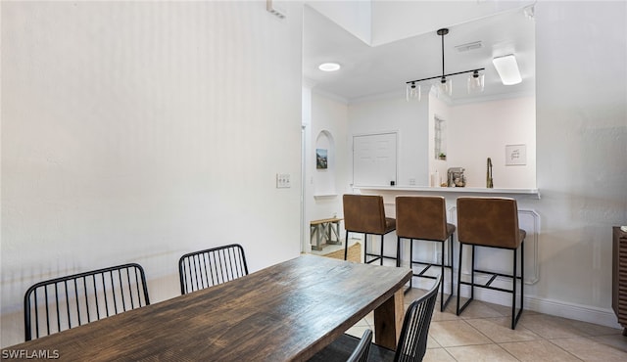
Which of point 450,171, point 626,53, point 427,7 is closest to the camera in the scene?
point 626,53

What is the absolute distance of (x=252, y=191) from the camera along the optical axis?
2312mm

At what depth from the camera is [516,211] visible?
2.40 m

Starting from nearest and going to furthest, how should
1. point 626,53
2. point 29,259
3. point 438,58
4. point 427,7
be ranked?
point 29,259 < point 626,53 < point 427,7 < point 438,58

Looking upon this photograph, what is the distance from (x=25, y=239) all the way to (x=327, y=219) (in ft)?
14.3

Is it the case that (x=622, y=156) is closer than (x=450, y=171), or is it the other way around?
(x=622, y=156)

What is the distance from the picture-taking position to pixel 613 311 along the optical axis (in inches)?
95.6

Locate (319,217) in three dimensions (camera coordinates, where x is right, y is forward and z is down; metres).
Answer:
(0.10, 5.34, 0.60)

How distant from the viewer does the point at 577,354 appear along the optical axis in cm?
208

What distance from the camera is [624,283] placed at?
2.07m

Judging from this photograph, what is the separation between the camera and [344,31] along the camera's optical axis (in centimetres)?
325

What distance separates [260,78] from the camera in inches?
93.0

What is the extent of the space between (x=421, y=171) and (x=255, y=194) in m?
3.69

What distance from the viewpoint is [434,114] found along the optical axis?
549 cm

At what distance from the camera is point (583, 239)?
2.57 m

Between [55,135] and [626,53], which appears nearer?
[55,135]

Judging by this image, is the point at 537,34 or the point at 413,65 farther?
the point at 413,65

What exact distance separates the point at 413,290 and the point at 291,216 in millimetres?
1572

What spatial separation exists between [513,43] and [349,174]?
127 inches

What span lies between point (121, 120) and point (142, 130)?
108mm

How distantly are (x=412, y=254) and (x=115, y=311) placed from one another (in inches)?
107

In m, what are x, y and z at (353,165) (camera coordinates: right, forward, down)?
(0.73, 6.03, -0.28)

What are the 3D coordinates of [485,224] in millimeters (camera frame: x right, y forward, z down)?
(1331, 2525, 337)
